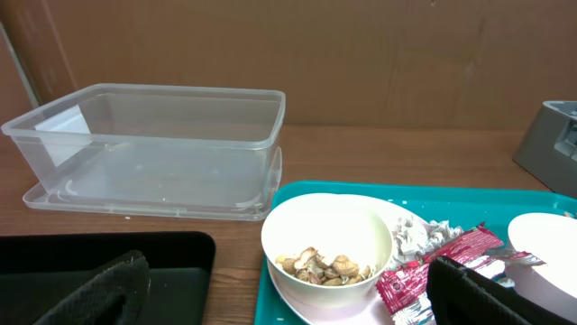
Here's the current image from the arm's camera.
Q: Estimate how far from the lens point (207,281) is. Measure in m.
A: Roughly 0.277 metres.
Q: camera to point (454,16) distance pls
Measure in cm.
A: 50.3 centimetres or so.
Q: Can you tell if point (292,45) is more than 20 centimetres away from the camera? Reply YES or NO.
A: YES.
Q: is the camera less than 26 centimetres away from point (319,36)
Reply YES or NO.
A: NO.
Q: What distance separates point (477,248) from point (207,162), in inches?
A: I get 10.7 inches.
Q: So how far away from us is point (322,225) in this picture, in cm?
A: Roughly 32.9 centimetres.
